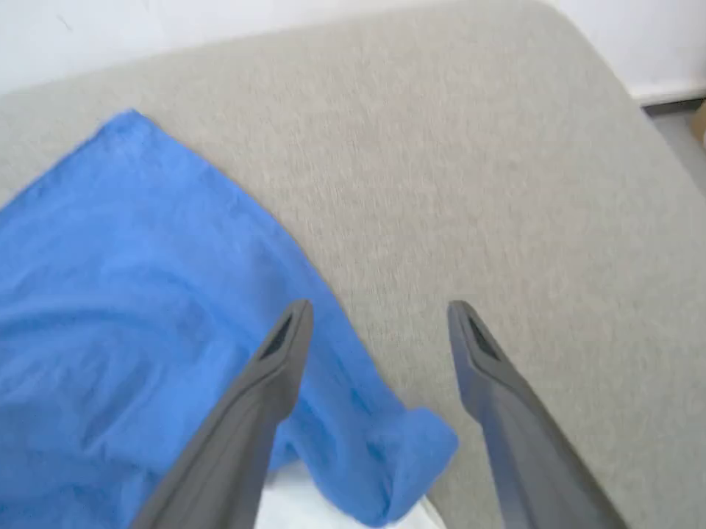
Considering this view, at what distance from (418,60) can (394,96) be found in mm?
54

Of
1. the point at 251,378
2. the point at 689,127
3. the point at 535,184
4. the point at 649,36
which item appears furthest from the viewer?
the point at 689,127

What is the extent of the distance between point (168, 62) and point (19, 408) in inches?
12.47

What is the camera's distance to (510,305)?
212 mm

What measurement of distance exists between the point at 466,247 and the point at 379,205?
6.5cm

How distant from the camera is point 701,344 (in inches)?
7.56

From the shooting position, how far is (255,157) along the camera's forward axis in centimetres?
27.6

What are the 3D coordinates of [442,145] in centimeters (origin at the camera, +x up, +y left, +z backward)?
(8.8, -6.6, -26.5)

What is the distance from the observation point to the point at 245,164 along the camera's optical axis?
0.274 metres

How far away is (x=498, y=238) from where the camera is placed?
0.751 ft

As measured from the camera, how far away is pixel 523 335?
0.205 meters

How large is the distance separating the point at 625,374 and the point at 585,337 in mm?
28

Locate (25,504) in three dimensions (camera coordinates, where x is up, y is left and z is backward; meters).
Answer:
(-0.127, 0.174, -0.194)

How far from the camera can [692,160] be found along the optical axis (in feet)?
2.115

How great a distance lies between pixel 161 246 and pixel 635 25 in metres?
0.736

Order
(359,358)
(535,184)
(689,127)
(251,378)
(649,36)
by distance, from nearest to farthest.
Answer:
(251,378), (359,358), (535,184), (649,36), (689,127)

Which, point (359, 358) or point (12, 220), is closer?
point (359, 358)

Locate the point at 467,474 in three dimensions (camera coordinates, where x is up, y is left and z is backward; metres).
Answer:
(-0.112, -0.061, -0.188)

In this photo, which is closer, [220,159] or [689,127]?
[220,159]

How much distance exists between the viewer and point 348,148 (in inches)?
10.68

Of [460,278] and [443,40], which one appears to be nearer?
[460,278]

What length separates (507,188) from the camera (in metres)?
0.245

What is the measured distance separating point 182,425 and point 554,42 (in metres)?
0.427
